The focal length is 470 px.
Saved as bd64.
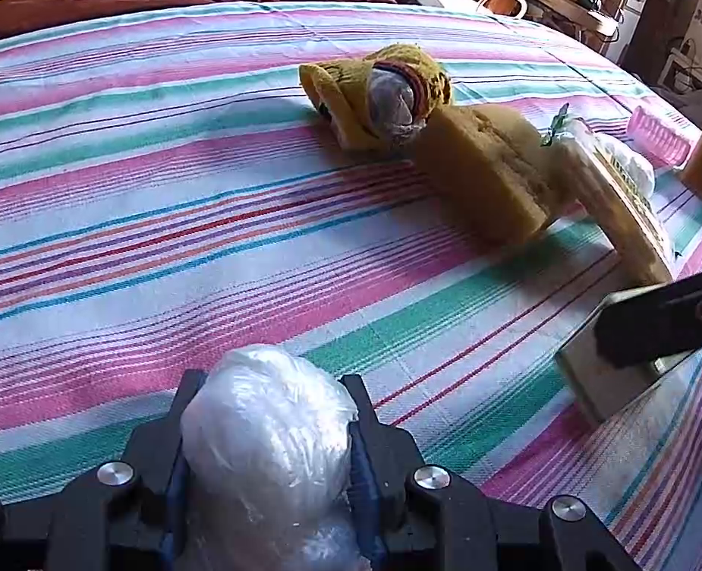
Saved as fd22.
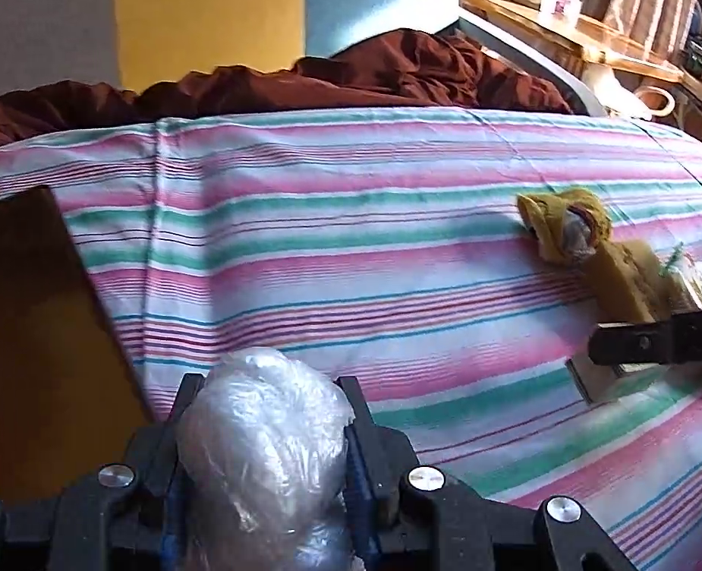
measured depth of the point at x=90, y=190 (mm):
319
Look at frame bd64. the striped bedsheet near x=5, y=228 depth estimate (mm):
137
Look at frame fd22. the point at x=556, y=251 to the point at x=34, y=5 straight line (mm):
961
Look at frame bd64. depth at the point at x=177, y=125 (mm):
204
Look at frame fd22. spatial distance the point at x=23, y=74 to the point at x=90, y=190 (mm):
676
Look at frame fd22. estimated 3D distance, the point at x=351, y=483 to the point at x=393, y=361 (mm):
164
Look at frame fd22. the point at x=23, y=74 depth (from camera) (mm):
692
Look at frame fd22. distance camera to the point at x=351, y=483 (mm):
87
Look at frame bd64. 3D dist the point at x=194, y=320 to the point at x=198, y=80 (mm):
172
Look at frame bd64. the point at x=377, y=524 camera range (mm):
74
